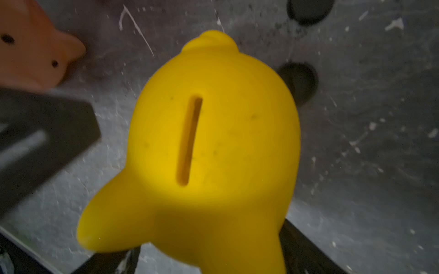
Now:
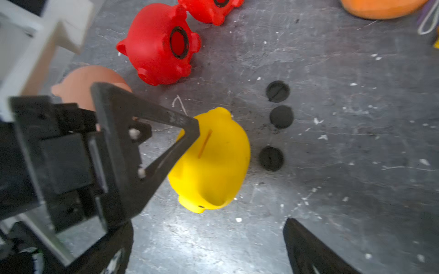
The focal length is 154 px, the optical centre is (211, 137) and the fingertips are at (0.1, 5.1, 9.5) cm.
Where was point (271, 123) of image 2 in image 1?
[291, 18]
